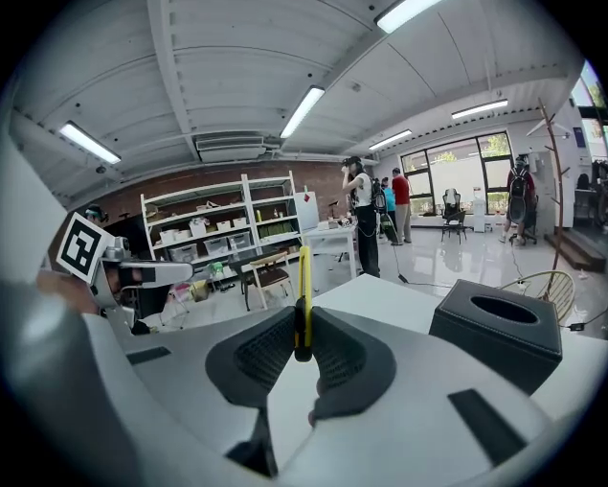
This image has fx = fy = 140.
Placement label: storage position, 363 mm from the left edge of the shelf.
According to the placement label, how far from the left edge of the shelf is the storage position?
The storage position is 363 mm from the left edge of the shelf.
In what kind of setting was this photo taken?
It was taken in a large indoor workspace with shelving, windows and several people.
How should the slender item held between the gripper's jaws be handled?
Keep a steady, gentle grip.
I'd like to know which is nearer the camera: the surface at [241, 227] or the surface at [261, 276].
the surface at [261, 276]
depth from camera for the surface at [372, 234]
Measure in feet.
5.3ft
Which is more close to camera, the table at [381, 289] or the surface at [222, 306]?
the table at [381, 289]
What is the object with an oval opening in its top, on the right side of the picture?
A black tissue box.
